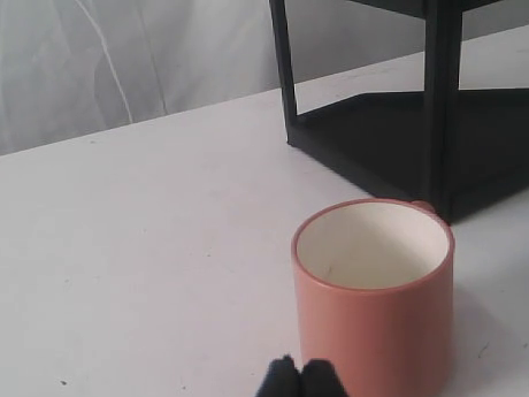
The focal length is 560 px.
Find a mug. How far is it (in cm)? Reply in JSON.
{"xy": [375, 303], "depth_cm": 25.0}
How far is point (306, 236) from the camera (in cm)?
30.2
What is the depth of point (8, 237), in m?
0.497
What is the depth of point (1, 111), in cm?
73.4
